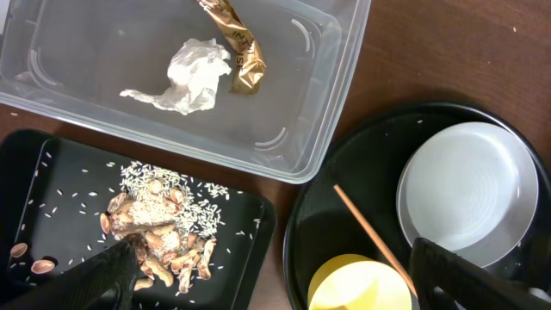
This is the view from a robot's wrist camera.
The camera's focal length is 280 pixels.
The distance from the fingertips to the brown-gold wrapper is 23.1 cm.
The side of the gripper that the small black tray at 58,236 is on is the left.
The fingertips would draw level with the small black tray at 58,236 after a forward move of 16.4 cm.
